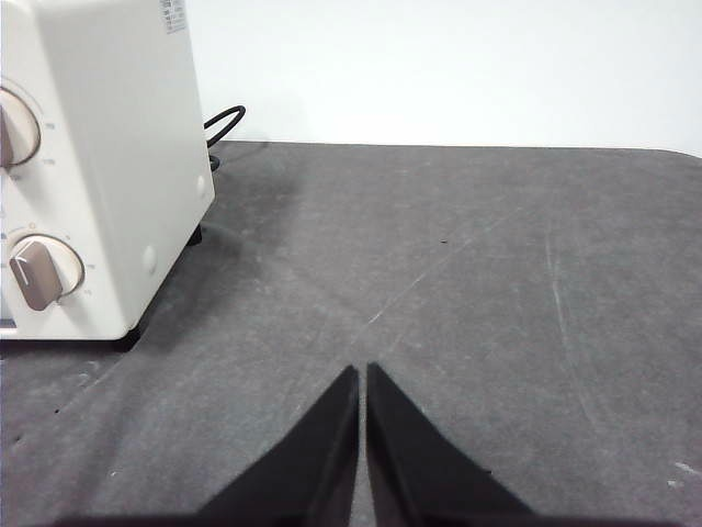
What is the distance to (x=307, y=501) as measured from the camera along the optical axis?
0.226 ft

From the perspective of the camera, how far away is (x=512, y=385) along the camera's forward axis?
11.90 inches

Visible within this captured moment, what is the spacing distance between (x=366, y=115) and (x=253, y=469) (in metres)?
0.65

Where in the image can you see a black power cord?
(240, 111)

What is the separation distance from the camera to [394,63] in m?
0.65

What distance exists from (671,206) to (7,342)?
0.61m

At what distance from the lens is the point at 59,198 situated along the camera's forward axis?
0.25 metres

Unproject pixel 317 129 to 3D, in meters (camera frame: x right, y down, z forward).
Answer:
(-0.059, -0.187, 0.695)

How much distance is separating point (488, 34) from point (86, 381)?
582mm

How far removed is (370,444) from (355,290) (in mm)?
280

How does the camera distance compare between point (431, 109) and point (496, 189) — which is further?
point (431, 109)

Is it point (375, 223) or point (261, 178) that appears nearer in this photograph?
point (375, 223)

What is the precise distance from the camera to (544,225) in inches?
19.37

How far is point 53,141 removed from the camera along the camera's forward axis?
0.23 meters

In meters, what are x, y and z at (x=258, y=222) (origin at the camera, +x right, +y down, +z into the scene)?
(-0.101, -0.039, 0.490)

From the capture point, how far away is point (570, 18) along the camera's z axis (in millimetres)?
610

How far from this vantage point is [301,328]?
34.6 centimetres

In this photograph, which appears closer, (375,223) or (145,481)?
(145,481)
